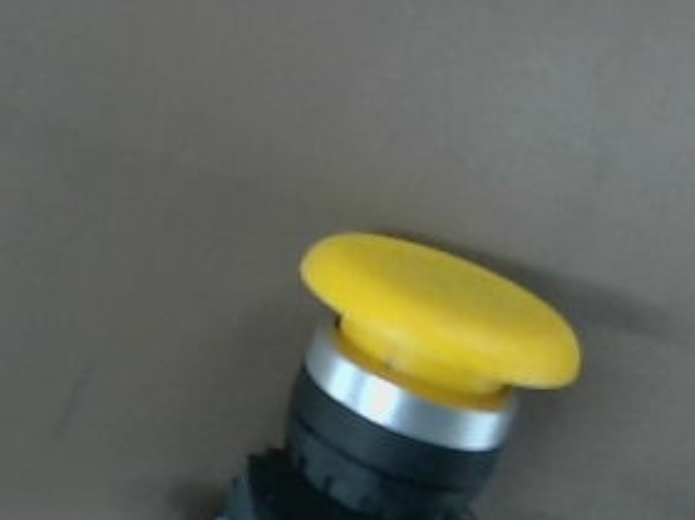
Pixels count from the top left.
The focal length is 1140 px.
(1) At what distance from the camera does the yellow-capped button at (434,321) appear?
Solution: 14.5cm.
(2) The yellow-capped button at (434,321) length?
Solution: 3.7cm.
